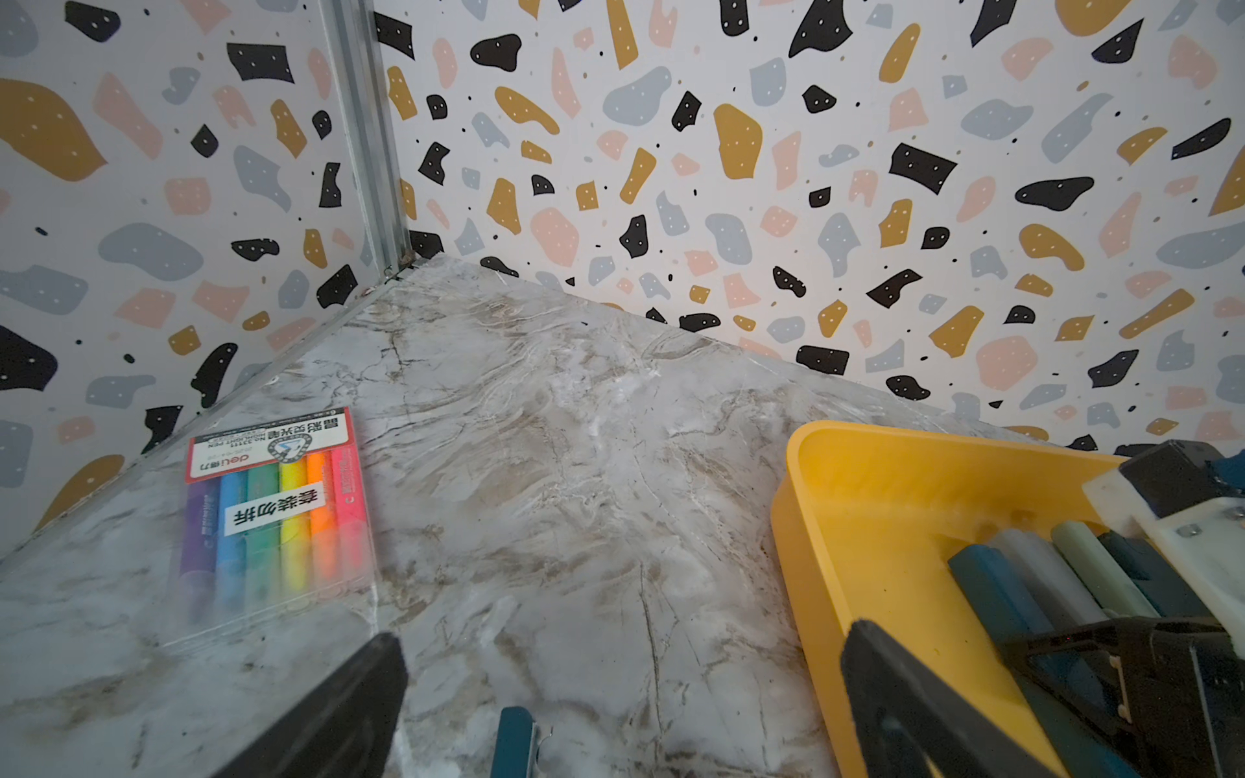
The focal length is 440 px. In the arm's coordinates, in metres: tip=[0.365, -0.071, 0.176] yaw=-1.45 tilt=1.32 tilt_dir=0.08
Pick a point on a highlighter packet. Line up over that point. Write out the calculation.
Highlighter packet: pixel (274, 549)
Where the gripper would land: below the image
Offset right in the image: about -0.168 m
Offset up in the image: about 0.097 m
Image right, in the arm's axes = (cos(yaw), sin(yaw)) = (cos(-1.45), sin(-1.45)) = (0.121, -0.993)
Image up, in the arm's axes = (-sin(yaw), cos(yaw)) = (0.993, 0.121)
Move = offset right * image right + offset up * image up = -0.168 * (0.121, -0.993) + 0.097 * (0.993, 0.121) = (0.076, 0.179) m
Target = tip + move = (0.365, -0.071) + (0.076, 0.179) = (0.441, 0.108) m
Length of the move = sqrt(0.076^2 + 0.179^2) = 0.194 m
Already lined up (within 0.02 m)? 0.194 >= 0.02, so no
